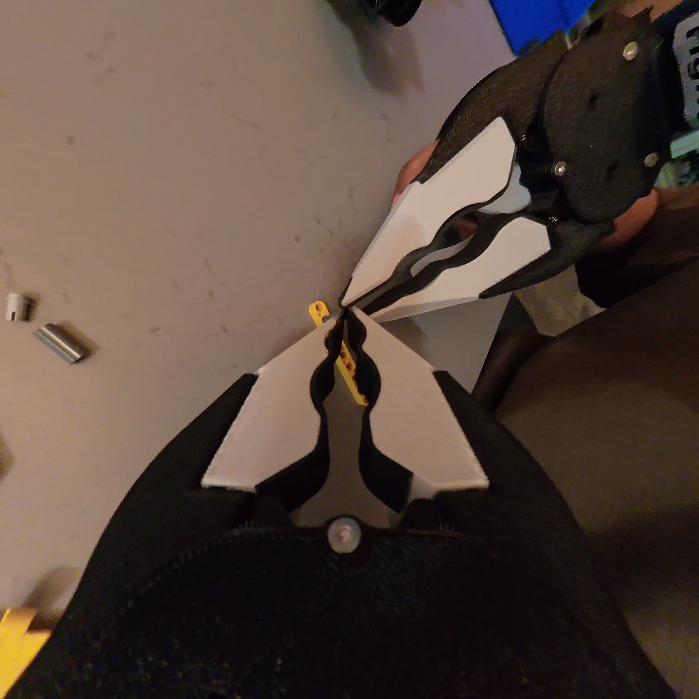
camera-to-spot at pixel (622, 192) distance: 0.134 meters.
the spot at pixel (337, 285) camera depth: 0.188 meters.
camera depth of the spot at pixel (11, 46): 0.114 meters.
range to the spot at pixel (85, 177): 0.124 meters.
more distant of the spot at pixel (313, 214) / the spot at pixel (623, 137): The spot at pixel (313, 214).
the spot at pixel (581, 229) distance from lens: 0.142 meters.
